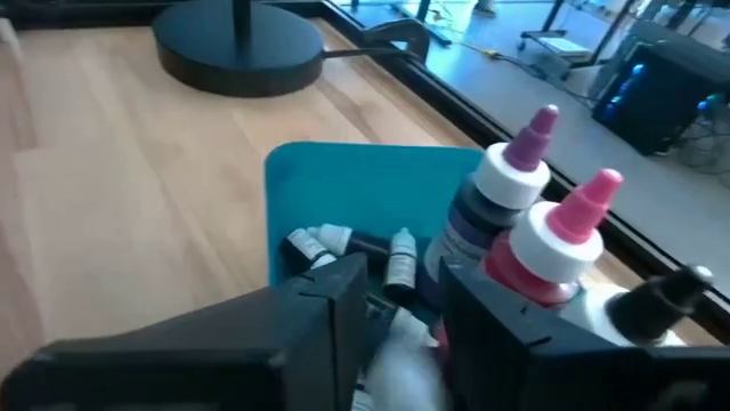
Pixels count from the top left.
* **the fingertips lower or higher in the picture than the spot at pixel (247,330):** higher
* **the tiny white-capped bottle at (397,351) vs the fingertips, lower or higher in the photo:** lower
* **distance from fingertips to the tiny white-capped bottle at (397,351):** 7.1 centimetres
